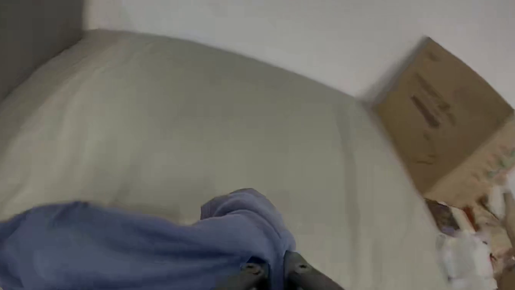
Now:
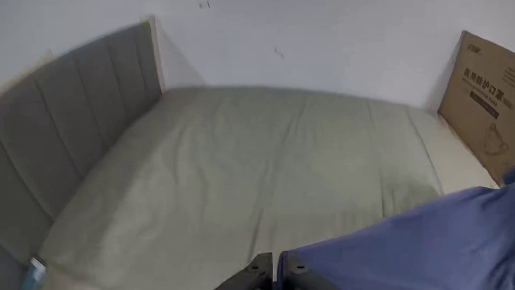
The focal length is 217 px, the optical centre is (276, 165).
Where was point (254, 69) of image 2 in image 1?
[184, 21]
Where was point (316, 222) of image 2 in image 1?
[189, 206]
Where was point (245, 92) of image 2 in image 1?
[167, 44]
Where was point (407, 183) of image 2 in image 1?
[315, 176]
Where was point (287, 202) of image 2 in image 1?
[163, 176]
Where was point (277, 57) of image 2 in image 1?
[212, 13]
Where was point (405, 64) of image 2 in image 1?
[351, 51]
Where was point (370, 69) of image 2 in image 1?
[311, 47]
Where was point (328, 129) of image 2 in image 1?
[241, 99]
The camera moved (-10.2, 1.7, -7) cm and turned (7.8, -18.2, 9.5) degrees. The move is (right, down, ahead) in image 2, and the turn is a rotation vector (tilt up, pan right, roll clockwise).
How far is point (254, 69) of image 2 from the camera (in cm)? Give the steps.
In image 1: (184, 21)
Lens distortion: too large to triangulate
Estimated depth ≈ 94.0 cm
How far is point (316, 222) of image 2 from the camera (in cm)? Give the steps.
In image 1: (189, 206)
Lens distortion: too large to triangulate
Estimated depth ≈ 44.3 cm
